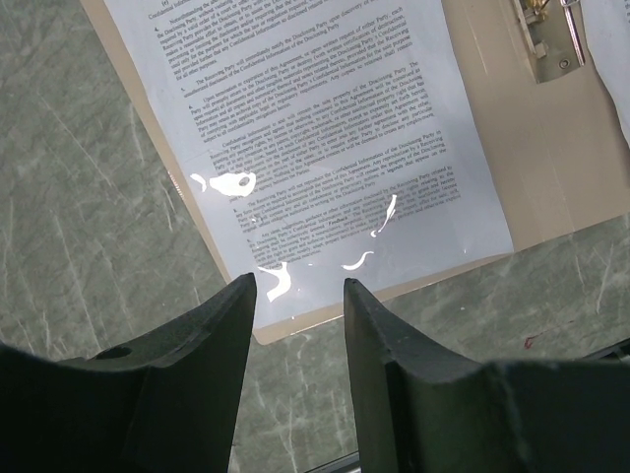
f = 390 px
The forward distance from the fingertips along the tool axis to the paper sheet located at <316, 118> is 15.6 cm.
Measured left/right from the fingertips, the paper sheet located at <316, 118> sits 0.6 cm to the right.
The side of the gripper that the metal clip located at <547, 24> is on is the right.
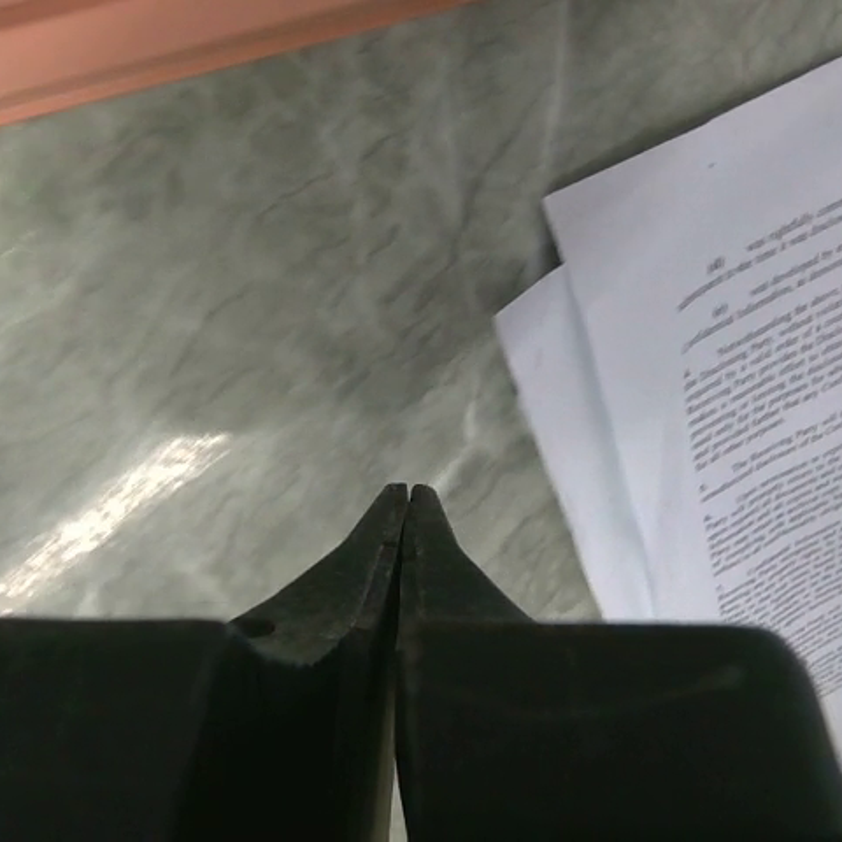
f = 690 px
The forward distance from the fingertips along the tool axis to the paper sheet located at <776, 276> is 6.6 cm.
Measured left/right from the fingertips, the paper sheet located at <776, 276> sits 9.7 cm to the right.
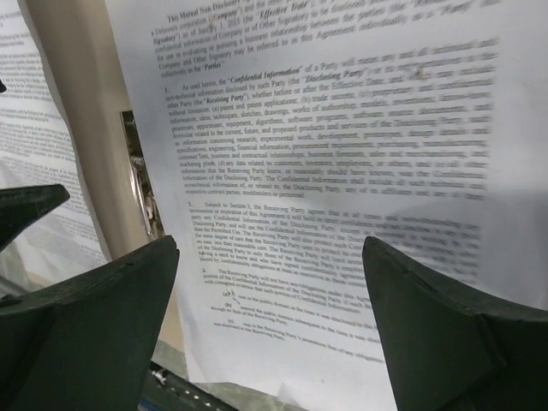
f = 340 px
The forward distance from the fingertips along the tool axis to the paper sheet located at <309, 128> is 4.9 cm.
Measured left/right from the fingertips, the paper sheet located at <309, 128> sits 1.9 cm to the right.
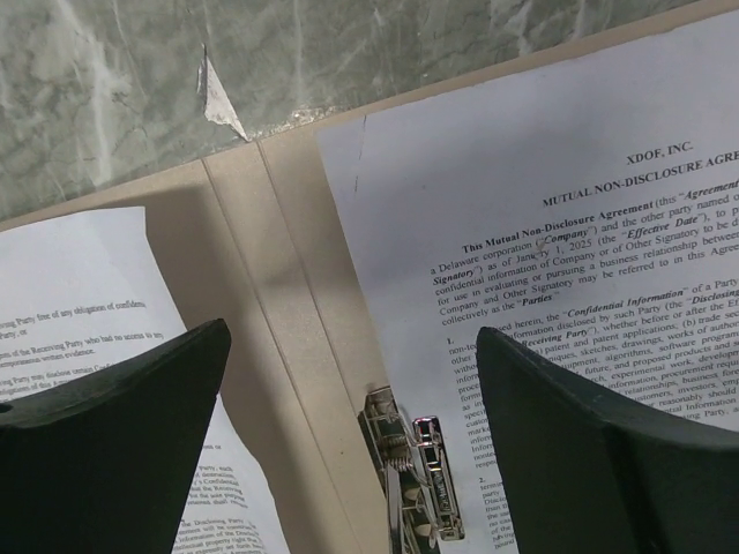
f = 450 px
The forward distance from the fingertips along the tool axis to the folder located at <249, 248> is 3.2 cm.
Measured left/right from the fingertips, the folder located at <249, 248> sits 3.7 cm to the left.
